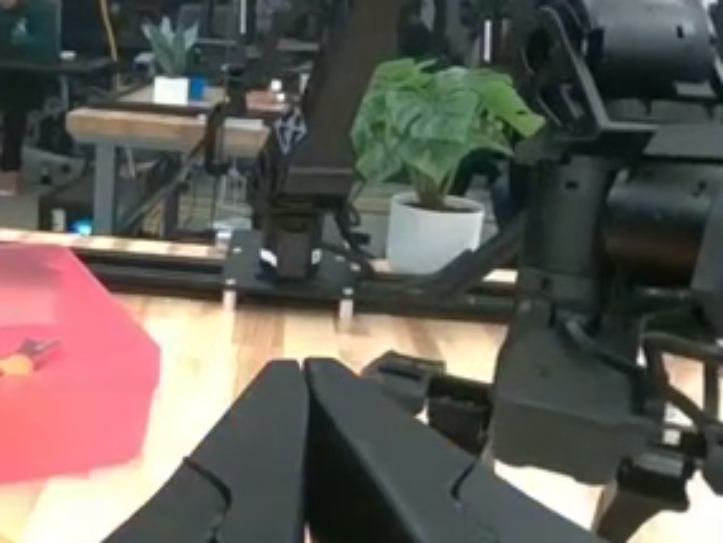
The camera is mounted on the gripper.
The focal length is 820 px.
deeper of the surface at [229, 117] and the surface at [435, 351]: the surface at [229, 117]
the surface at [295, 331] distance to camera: 71 centimetres
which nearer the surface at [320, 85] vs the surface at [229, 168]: the surface at [320, 85]
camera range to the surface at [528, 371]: 34 centimetres
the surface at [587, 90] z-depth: 35 centimetres
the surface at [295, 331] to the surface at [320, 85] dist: 21 centimetres
